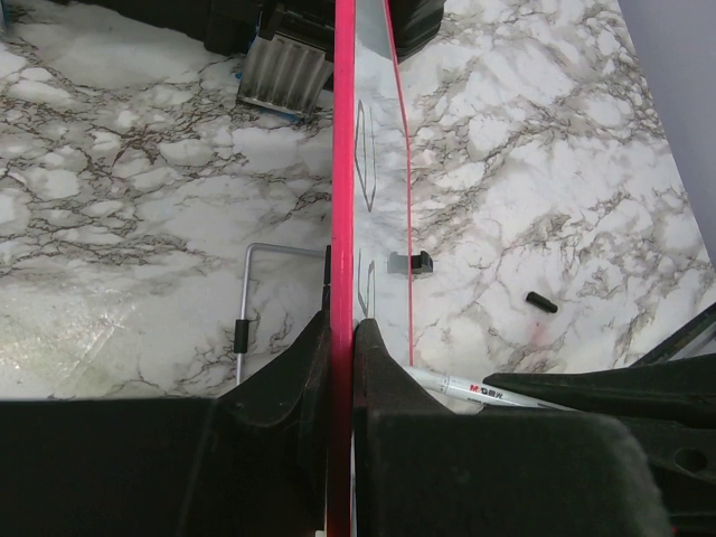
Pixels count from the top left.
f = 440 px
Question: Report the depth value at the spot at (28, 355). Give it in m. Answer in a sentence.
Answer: The camera is separated from the spot at (28, 355) by 0.281 metres.

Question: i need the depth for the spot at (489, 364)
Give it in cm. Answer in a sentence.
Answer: The distance from the camera to the spot at (489, 364) is 45.3 centimetres.

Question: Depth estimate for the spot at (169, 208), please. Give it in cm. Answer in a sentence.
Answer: Measured from the camera, the spot at (169, 208) is 33.5 centimetres away.

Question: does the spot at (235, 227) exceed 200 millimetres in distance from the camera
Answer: Yes.

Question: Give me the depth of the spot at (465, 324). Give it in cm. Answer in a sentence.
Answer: Along the camera's viewing axis, the spot at (465, 324) is 44.7 centimetres out.

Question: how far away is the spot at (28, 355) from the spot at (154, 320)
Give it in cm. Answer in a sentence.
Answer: The segment joining the spot at (154, 320) and the spot at (28, 355) has a length of 7.8 centimetres.

